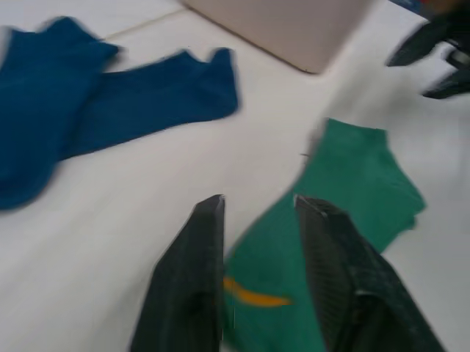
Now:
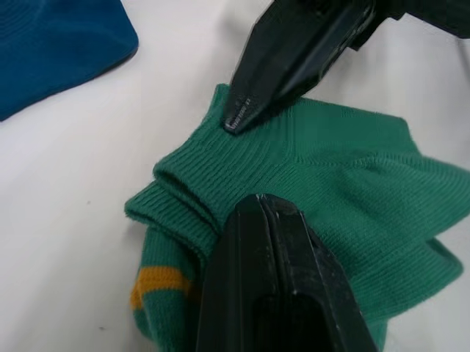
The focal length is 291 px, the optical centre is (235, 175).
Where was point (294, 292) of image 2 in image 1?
on the gripper
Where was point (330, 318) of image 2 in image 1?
on the gripper
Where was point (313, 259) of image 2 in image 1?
on the gripper
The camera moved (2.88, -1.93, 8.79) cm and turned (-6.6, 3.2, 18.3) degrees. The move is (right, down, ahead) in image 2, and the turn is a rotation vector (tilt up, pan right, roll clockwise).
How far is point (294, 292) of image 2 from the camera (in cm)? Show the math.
In image 1: it moves with the camera, so can't triangulate
Depth ≈ 5.5 cm
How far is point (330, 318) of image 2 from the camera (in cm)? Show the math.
In image 1: it moves with the camera, so can't triangulate
Depth ≈ 5.2 cm
